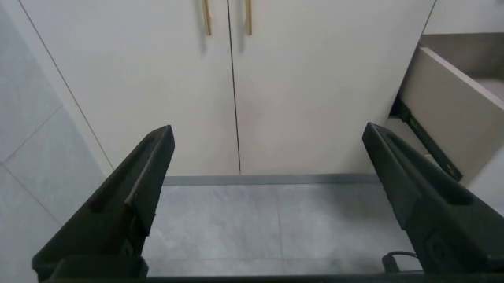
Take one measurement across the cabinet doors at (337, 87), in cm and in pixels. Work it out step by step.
Actual size ≈ 41.9 cm
Opposite edges: (235, 87), (398, 87)
Apparent size = 398 - 235 = 163 px
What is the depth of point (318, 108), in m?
0.691
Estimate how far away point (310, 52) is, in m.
0.579
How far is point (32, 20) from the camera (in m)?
0.507
